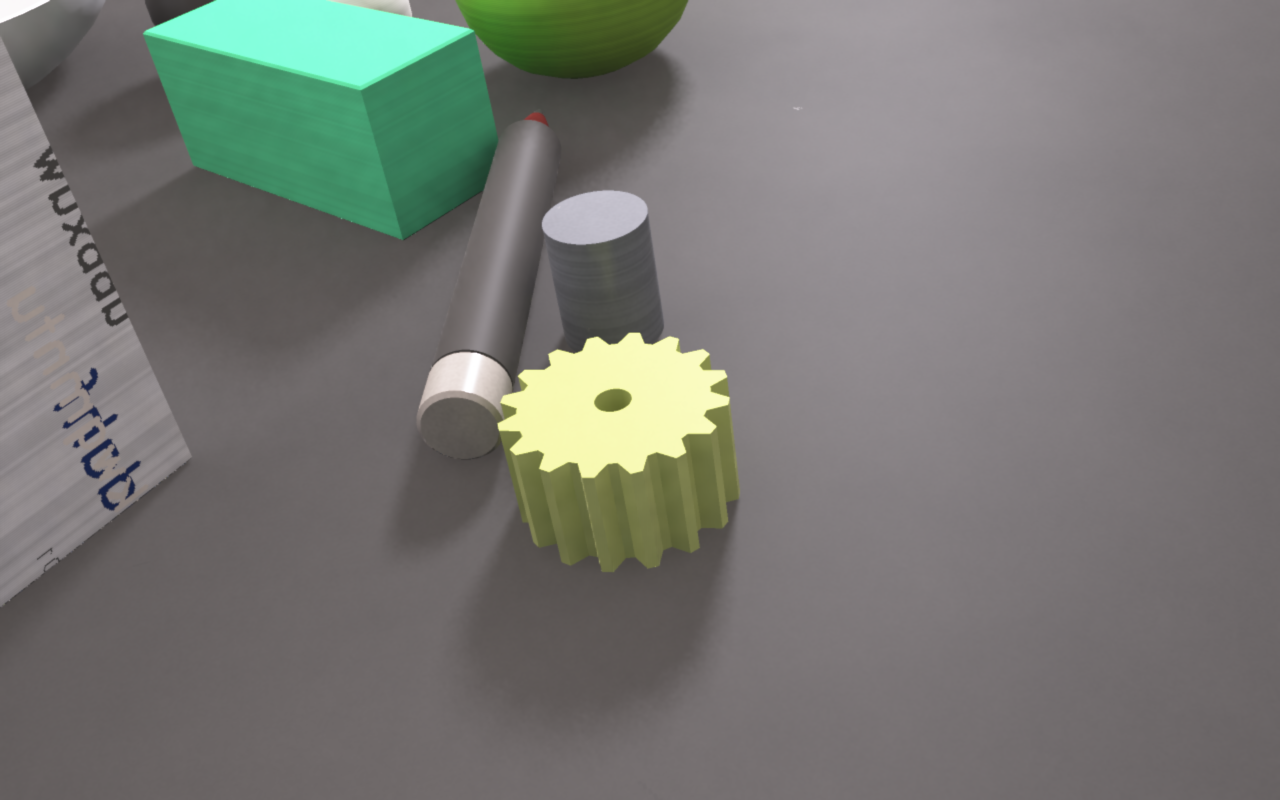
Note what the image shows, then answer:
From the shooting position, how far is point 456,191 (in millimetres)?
342

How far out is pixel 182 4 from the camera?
0.414 metres

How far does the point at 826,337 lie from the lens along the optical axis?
0.894 feet

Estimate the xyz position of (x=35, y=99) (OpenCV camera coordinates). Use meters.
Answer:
(-0.220, -0.109, 0.456)

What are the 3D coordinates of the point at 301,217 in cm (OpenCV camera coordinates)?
(-9.5, -5.1, 35.2)

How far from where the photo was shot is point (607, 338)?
0.274 meters

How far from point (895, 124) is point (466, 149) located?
0.390ft

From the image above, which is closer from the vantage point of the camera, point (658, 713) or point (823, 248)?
point (658, 713)

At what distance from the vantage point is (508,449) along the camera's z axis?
227 millimetres

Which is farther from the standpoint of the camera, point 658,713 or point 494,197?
point 494,197

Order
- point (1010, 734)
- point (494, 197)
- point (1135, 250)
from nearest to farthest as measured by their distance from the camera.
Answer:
point (1010, 734) < point (1135, 250) < point (494, 197)

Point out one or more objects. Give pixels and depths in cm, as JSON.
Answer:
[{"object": "block", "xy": [332, 106], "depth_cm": 31.9}, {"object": "gear", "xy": [621, 450], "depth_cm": 21.5}]

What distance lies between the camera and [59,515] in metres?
0.243

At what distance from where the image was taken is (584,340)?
0.276 m

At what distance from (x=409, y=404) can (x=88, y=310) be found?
2.66 inches

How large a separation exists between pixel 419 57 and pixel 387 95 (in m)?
0.014

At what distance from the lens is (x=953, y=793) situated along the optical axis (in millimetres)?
180

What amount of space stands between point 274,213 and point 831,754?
240 millimetres
